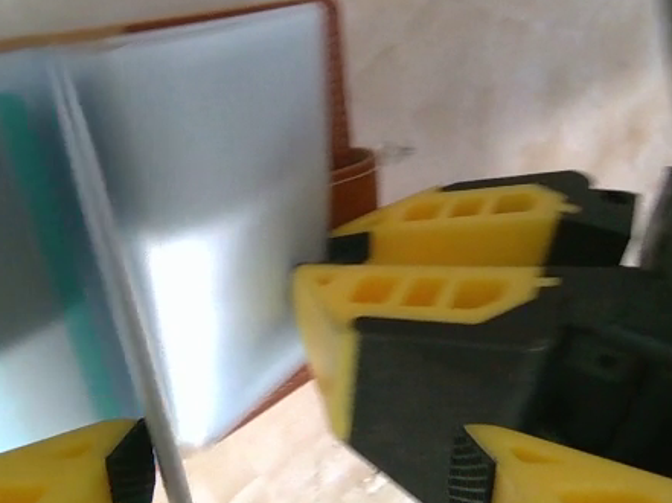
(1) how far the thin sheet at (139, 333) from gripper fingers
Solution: Around 4.9 cm.
